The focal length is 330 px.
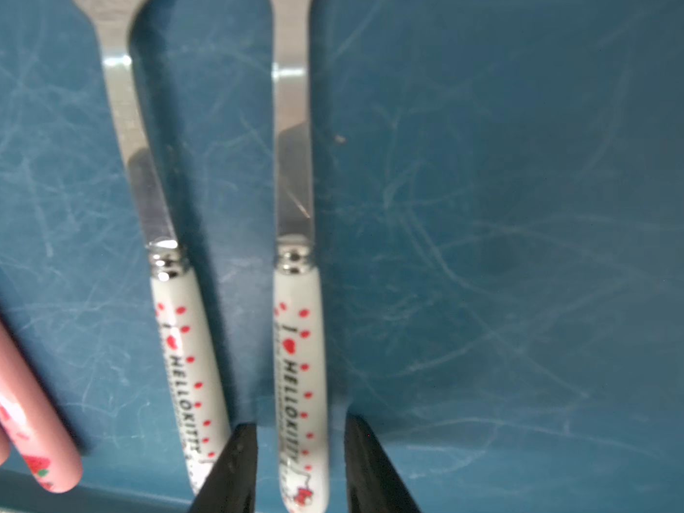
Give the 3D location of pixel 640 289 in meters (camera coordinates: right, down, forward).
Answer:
(0.061, 0.006, 0.077)

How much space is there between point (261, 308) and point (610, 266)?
7.6 cm

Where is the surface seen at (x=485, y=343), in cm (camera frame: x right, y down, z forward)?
(3.3, 1.9, 8.4)

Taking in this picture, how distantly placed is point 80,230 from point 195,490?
0.081 meters

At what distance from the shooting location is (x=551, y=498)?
0.345 feet

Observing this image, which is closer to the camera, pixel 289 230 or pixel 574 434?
pixel 289 230

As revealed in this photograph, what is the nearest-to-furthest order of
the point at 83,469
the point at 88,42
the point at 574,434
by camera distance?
the point at 88,42 < the point at 574,434 < the point at 83,469

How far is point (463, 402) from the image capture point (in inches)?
3.60

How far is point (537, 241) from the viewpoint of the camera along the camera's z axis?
0.073 metres

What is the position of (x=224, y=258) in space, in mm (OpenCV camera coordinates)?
(-29, 0, 78)

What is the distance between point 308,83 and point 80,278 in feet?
0.260

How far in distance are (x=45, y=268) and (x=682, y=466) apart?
0.177m

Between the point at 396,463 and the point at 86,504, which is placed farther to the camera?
the point at 86,504

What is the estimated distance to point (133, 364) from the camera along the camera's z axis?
9.5 cm

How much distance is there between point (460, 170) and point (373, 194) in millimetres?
17

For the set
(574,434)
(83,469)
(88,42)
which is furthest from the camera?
(83,469)

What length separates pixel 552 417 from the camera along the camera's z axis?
0.092 meters

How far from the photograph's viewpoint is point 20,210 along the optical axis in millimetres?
75

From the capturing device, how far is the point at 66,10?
58 millimetres

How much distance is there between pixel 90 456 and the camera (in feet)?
0.394

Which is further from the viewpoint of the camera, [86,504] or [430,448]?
[86,504]

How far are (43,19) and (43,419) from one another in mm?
114

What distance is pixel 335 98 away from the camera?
2.49 inches
